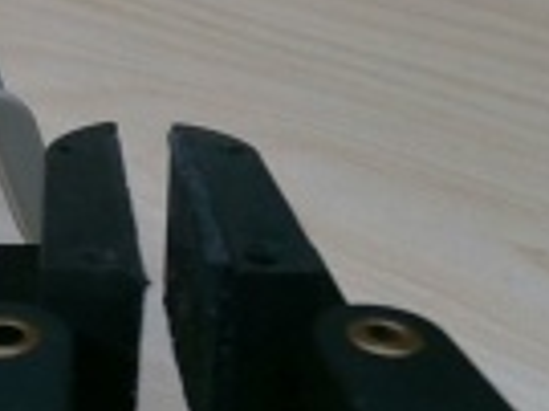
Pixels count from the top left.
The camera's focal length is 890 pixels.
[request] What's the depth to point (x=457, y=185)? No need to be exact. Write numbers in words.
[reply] two hundred fifty-three millimetres
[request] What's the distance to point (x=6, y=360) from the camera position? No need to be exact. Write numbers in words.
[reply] sixty-five millimetres
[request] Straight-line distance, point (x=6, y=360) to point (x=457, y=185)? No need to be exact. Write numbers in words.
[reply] two hundred millimetres
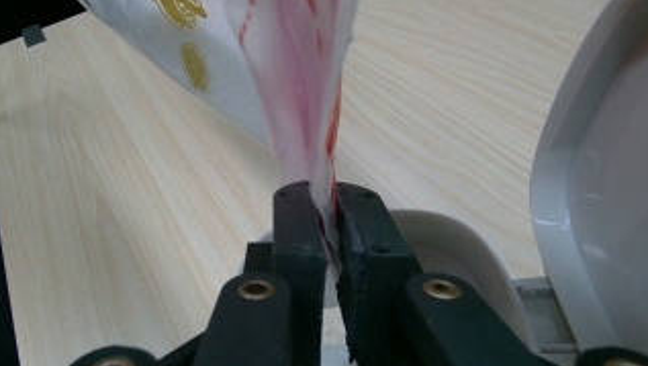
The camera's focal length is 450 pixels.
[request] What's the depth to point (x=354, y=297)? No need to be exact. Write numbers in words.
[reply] eighty-one millimetres
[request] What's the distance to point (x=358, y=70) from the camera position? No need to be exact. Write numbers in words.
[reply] three hundred sixty millimetres
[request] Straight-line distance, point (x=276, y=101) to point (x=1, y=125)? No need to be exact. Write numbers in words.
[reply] three hundred seventy millimetres
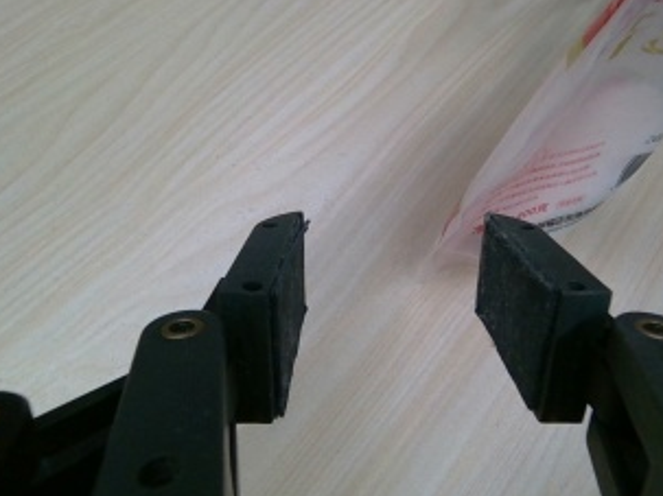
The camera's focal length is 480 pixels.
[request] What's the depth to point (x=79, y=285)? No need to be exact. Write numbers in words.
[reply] two hundred twenty-four millimetres
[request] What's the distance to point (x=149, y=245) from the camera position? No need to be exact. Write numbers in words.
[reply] two hundred thirty-three millimetres
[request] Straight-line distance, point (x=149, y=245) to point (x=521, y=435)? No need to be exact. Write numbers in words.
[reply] one hundred eighty-nine millimetres
